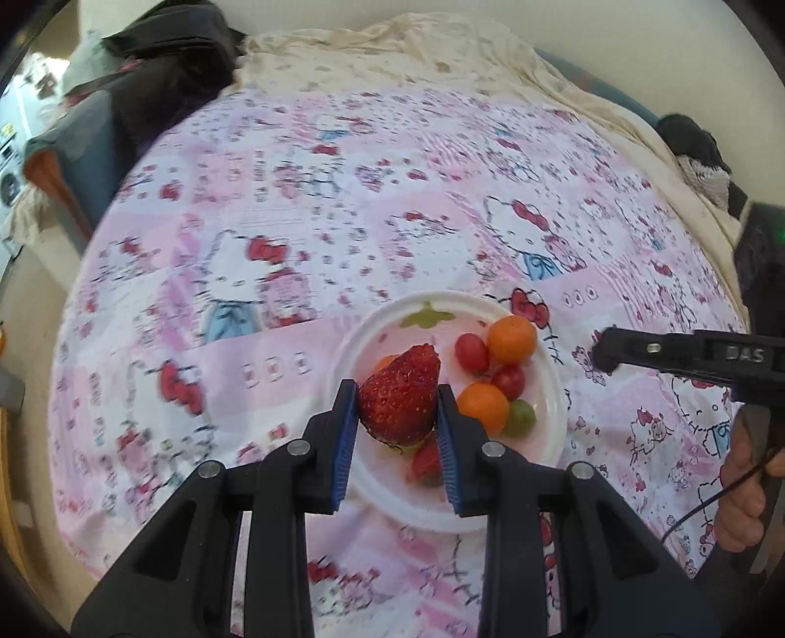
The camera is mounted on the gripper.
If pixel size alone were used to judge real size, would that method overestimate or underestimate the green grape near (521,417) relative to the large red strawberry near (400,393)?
underestimate

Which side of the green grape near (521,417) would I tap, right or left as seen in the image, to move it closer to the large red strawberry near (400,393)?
right

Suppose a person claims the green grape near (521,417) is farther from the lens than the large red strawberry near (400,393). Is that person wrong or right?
right

